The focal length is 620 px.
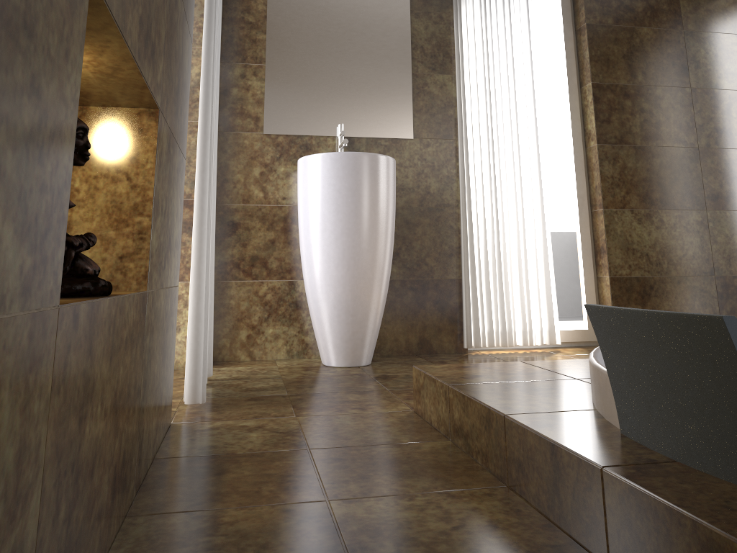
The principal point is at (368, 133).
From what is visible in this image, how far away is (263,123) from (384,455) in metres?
1.98

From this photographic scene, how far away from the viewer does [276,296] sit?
2934mm

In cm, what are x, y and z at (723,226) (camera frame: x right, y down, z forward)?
(198, 52, 347)

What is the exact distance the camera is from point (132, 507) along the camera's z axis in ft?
3.48

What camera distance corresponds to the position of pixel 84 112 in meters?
1.22

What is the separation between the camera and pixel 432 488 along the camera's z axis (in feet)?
3.73

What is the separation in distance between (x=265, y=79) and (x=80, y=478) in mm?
2525

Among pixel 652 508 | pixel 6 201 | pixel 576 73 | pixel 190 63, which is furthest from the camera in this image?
pixel 576 73

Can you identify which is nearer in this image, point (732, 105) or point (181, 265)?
point (181, 265)

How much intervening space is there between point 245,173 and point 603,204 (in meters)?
1.91

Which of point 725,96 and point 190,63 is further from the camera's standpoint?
point 725,96

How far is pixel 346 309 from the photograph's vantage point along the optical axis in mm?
2608

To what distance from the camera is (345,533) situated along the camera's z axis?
94 centimetres

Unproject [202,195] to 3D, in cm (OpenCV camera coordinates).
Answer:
(-51, 19, 193)

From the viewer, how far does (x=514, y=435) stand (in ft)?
3.69

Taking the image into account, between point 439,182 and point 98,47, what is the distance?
8.05ft

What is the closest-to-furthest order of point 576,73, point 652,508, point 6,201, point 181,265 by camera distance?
point 6,201 → point 652,508 → point 181,265 → point 576,73

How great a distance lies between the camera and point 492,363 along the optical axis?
184cm

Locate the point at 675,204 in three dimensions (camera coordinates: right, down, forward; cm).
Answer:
(170, 40, 345)

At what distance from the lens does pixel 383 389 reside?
2.12 metres

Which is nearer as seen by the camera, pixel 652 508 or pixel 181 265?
pixel 652 508

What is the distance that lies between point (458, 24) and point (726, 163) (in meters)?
1.75

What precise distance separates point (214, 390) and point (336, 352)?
2.08 ft
